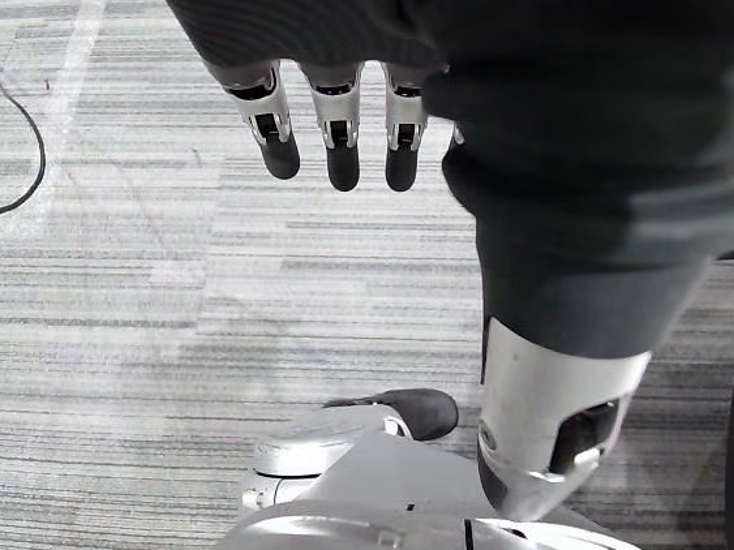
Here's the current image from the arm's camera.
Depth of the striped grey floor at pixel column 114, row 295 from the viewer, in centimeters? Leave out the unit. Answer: 65.6
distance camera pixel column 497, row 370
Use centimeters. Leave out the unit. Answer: 8.0
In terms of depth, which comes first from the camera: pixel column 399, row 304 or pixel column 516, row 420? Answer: pixel column 516, row 420
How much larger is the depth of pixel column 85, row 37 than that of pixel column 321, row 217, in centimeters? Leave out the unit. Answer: 18.2
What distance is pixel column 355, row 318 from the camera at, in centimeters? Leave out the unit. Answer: 60.4
